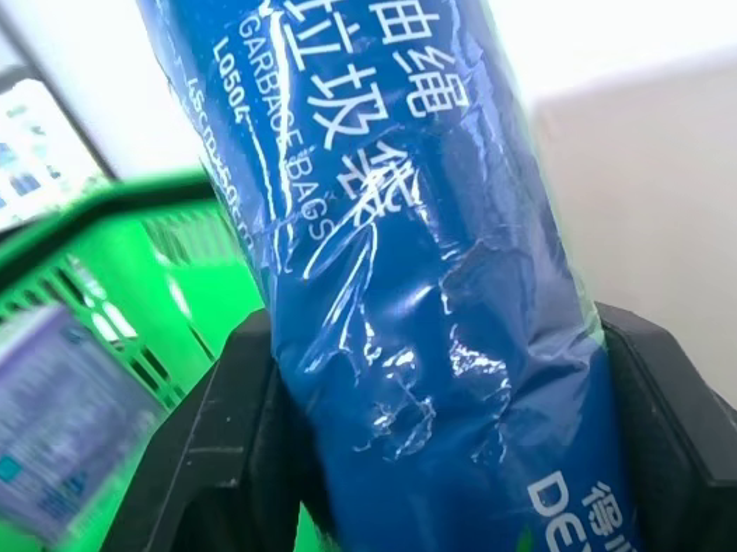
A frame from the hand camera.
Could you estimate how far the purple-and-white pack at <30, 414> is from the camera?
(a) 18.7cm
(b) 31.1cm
(b) 31.1cm
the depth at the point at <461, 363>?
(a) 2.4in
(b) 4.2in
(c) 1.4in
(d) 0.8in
(a) 2.4in
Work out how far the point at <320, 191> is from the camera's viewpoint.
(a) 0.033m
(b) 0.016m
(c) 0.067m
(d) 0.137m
(c) 0.067m
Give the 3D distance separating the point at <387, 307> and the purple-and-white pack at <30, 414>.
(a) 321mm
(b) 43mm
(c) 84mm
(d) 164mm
(a) 321mm
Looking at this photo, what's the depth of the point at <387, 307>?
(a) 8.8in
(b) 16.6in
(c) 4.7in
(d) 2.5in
(d) 2.5in
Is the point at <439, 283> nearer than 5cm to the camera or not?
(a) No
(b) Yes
(a) No
